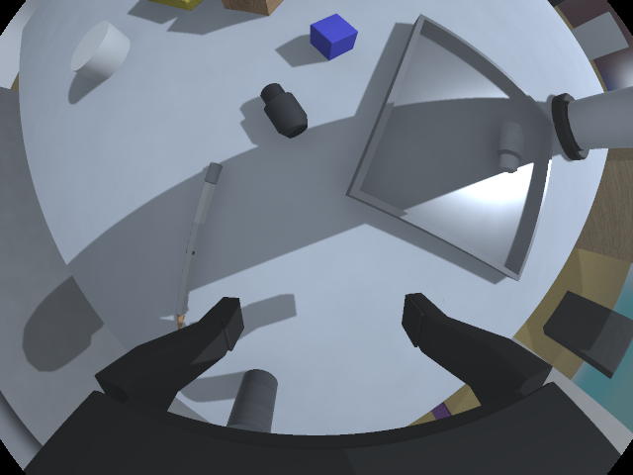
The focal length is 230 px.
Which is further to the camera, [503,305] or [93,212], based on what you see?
[503,305]

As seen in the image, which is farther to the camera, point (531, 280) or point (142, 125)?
point (531, 280)

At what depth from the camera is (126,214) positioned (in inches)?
6.17

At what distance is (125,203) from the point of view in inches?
6.11

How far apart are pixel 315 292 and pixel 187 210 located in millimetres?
116

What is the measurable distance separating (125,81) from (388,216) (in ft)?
0.908

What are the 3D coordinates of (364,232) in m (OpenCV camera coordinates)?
(0.035, -0.004, 0.166)

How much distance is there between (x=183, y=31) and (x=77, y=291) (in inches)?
20.61

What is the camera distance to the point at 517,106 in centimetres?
14.7

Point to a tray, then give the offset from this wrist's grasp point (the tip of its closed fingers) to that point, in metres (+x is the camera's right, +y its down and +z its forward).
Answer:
(457, 151), offset (0.110, -0.107, 0.041)

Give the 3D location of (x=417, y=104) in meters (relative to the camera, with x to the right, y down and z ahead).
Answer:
(0.078, -0.103, 0.148)

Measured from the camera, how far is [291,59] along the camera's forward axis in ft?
0.470

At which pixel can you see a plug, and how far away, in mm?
(284, 111), 130 mm

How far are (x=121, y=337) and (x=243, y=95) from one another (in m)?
0.271

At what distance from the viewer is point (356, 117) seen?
0.152 meters

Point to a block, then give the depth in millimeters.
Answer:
[332,36], 119 millimeters

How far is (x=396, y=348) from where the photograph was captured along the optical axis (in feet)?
0.599

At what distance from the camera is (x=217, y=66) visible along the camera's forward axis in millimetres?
141

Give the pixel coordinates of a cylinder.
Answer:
(254, 402)

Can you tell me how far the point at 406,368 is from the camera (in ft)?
0.614
